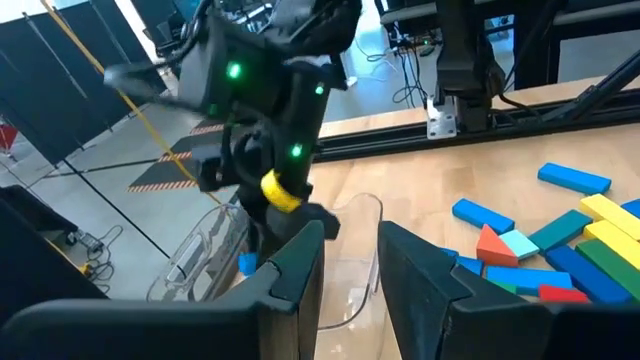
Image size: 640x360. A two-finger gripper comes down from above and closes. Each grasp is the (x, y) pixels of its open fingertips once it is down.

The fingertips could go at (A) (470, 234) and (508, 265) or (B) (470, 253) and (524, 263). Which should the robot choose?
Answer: B

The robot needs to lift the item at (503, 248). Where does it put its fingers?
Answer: [[468, 258], [510, 242]]

